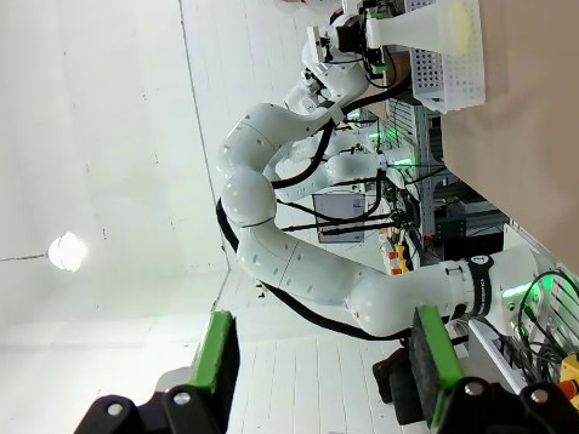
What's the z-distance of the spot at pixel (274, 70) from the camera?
14.2 feet
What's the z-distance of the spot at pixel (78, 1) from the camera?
12.8 feet
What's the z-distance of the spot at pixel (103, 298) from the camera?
15.1 feet
